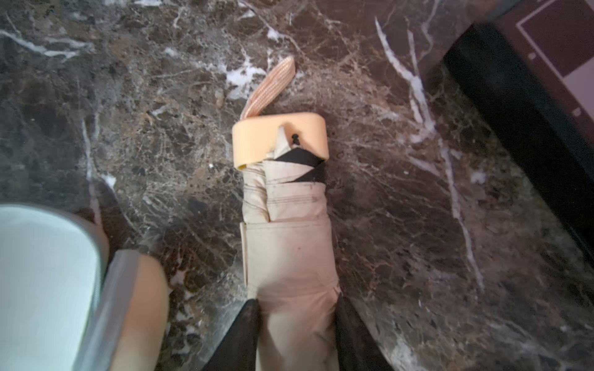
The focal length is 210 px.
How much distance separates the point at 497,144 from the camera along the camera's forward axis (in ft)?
0.418

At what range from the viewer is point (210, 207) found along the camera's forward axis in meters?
0.137

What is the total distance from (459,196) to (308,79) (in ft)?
0.384

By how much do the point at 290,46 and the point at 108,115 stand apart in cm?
13.5

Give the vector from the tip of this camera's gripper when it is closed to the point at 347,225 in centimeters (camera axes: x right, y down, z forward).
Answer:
(3.3, -3.0, 3.5)

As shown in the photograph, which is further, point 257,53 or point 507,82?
point 257,53

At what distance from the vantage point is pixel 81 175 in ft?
0.476

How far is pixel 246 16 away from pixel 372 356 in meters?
0.189

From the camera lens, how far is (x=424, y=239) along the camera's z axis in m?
0.127

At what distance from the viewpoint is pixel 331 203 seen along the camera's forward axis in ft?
0.433

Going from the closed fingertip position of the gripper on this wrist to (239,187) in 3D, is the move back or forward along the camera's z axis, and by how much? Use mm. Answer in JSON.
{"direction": "forward", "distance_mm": 41}

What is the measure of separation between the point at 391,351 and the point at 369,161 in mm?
108

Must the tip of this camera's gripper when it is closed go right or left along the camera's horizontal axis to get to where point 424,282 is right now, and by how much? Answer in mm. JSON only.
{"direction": "right", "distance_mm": 78}

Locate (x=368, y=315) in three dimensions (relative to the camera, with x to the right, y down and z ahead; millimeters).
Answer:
(45, 70, 126)

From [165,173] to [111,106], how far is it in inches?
2.44

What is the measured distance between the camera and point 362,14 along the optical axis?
13.9 cm

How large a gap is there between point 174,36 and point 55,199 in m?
0.135

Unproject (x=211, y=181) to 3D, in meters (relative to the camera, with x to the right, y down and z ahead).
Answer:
(-0.055, -0.006, 0.138)

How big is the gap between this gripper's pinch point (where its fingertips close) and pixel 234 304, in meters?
0.055

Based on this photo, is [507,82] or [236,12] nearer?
[507,82]

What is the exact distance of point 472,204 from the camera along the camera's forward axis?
0.414 ft

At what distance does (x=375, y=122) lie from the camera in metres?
0.134

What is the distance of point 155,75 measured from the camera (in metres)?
0.147

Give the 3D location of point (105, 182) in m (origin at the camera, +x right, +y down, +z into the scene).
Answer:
(-0.131, -0.005, 0.143)

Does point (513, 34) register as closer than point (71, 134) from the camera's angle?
Yes
